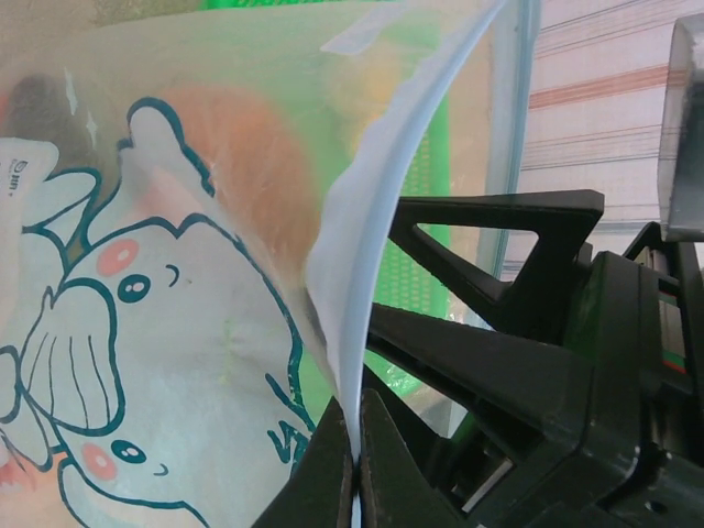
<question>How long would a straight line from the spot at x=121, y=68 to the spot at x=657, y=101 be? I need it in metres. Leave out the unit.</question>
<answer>0.725</answer>
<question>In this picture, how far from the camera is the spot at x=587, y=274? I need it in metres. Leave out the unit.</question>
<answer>0.145</answer>
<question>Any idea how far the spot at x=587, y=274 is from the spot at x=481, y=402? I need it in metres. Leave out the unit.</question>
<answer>0.075</answer>
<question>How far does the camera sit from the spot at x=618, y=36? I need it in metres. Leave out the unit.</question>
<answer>0.665</answer>
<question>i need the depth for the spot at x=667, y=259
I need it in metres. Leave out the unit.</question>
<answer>0.131</answer>
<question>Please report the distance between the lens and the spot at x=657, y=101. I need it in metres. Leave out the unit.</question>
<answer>0.640</answer>
